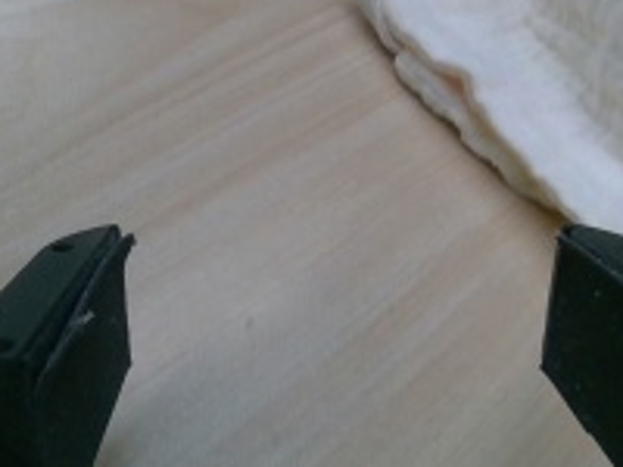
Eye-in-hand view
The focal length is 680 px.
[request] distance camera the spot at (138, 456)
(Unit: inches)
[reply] Its depth is about 4.8 inches.
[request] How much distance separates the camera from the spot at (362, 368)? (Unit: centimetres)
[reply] Around 14.3 centimetres.
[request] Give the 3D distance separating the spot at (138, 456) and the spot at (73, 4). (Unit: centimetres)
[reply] My estimate is 12.3 centimetres.
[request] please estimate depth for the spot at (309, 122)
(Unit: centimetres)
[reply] Looks like 17.8 centimetres.
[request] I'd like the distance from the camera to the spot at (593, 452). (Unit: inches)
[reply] The camera is 5.7 inches from the spot at (593, 452).
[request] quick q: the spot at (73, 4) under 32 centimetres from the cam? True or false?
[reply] True
